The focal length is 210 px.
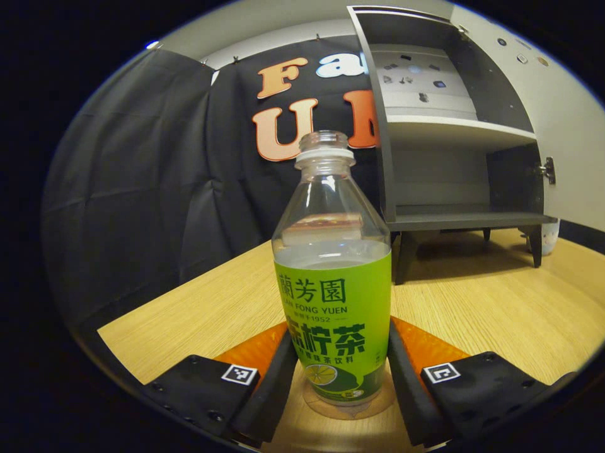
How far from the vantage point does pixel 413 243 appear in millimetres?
310

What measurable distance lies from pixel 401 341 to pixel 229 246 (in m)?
0.967

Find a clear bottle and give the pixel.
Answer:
(333, 302)

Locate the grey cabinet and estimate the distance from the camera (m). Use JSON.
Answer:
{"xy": [461, 158], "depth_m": 0.420}

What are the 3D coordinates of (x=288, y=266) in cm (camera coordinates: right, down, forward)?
(-0.6, 2.0, 8.6)

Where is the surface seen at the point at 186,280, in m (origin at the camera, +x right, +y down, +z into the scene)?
(-0.534, 0.264, 0.769)

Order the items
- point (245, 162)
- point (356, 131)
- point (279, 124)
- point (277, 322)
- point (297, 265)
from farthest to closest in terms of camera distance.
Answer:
point (245, 162) → point (279, 124) → point (356, 131) → point (277, 322) → point (297, 265)

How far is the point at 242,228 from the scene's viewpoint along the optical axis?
37.29 inches

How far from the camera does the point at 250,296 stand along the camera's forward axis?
34.8 centimetres

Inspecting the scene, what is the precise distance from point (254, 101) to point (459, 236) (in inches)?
43.60

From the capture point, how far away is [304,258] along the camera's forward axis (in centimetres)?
8.4

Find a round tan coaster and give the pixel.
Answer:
(379, 405)

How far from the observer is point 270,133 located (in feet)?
2.636

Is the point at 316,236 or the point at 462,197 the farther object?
the point at 462,197

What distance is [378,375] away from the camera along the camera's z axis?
0.092 m

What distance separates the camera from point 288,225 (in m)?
0.096

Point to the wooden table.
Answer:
(505, 315)

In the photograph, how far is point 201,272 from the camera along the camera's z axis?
2.721ft

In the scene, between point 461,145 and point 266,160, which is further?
point 266,160

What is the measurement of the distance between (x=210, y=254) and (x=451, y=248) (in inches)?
37.47

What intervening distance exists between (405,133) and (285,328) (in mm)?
407
